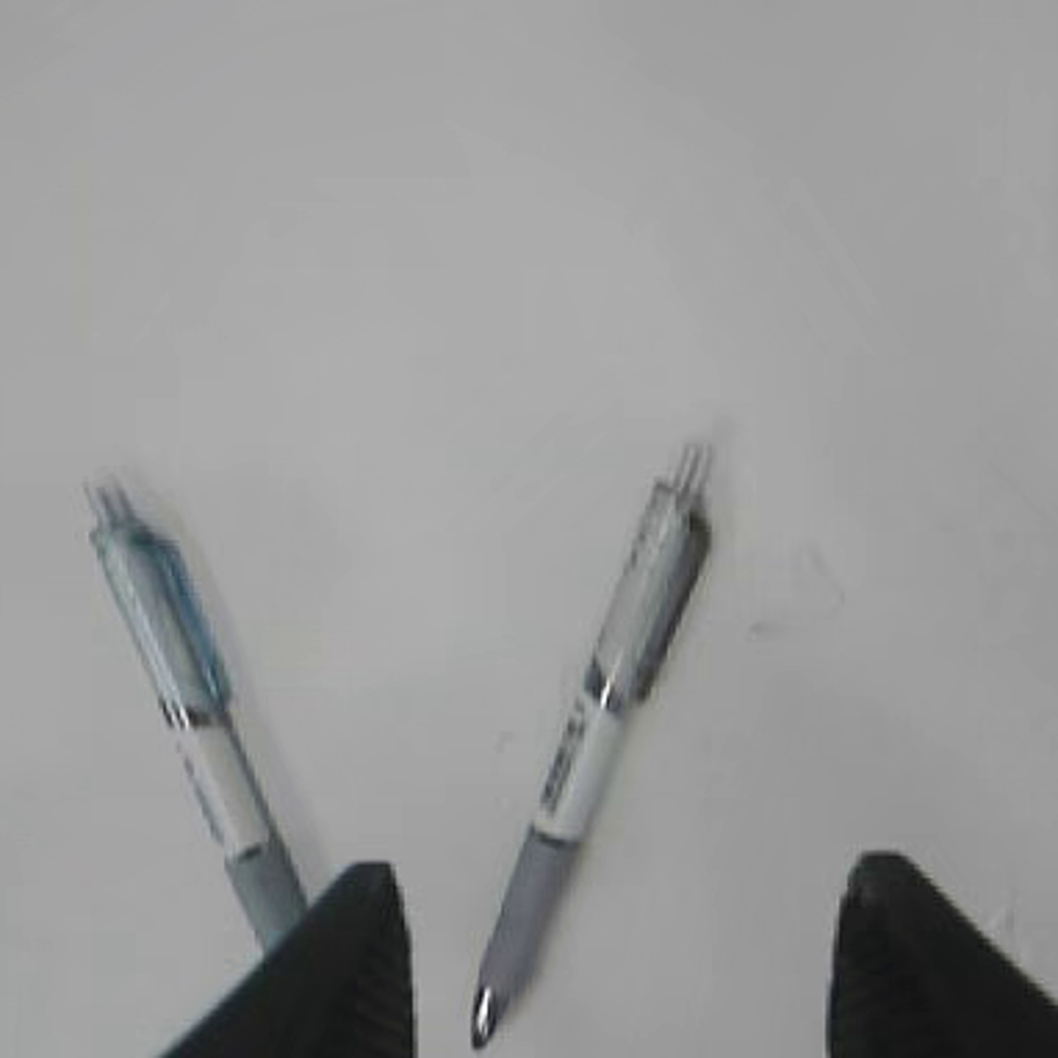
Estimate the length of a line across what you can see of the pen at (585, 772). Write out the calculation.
Actual span ≈ 14.2 cm
Endpoints: (486, 1042), (706, 447)
Apparent span = √((706 − 486)² + (1042 − 447)²) = 634 px
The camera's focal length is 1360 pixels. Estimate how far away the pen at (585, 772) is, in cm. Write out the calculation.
Depth = focal length × actual span / apparent span = 1360 × 14.2 / 634 = 30.5 cm
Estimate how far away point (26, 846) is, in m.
0.33
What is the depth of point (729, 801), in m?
0.30
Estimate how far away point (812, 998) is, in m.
0.30
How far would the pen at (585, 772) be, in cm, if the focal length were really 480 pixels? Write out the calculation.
Depth = focal length × actual span / apparent span = 480 × 14.2 / 634 = 10.8 cm
